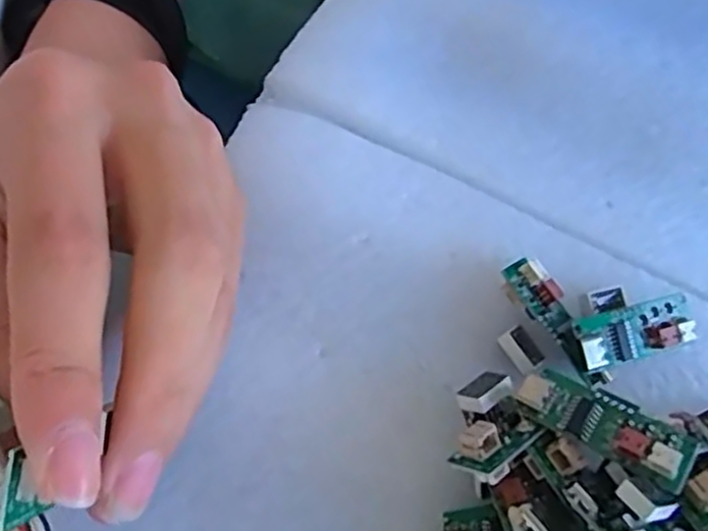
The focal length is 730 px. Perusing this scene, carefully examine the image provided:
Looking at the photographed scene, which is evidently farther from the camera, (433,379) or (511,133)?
(511,133)

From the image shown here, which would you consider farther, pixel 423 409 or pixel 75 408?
pixel 423 409

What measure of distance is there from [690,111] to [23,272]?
0.205 meters

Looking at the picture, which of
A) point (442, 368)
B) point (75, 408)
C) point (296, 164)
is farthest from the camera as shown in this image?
point (296, 164)

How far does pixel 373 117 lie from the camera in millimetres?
225

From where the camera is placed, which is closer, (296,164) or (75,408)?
(75,408)

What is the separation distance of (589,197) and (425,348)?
0.070 m

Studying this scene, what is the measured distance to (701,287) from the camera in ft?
0.696

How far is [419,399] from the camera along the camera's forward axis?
0.196m

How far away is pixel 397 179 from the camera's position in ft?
0.709

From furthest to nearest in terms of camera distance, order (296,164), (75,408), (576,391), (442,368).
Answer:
(296,164), (442,368), (576,391), (75,408)

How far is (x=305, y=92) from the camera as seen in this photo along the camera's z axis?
23.1cm

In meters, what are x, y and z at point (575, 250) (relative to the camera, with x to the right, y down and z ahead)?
(0.064, -0.004, 0.212)

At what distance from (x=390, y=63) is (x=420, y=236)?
0.065 meters

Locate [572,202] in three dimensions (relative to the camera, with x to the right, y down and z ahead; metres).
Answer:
(0.066, -0.019, 0.219)

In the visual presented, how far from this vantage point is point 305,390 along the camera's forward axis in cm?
19.5

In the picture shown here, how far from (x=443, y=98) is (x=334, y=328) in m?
0.084

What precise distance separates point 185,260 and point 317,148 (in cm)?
8.9

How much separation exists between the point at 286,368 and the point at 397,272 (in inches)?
1.62

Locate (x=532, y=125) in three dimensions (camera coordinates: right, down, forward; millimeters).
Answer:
(56, -44, 229)

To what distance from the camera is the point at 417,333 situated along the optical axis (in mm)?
202

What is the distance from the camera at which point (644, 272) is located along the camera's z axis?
212mm

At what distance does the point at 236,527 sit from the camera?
18.0cm
